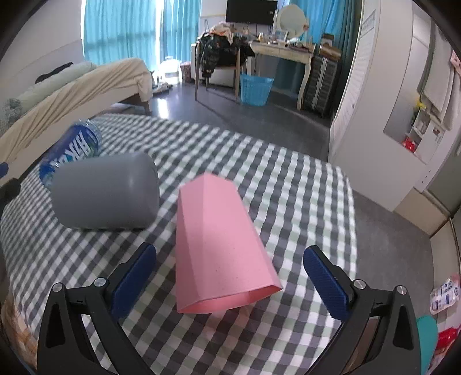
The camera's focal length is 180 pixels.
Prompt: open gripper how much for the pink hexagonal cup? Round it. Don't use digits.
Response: Five centimetres

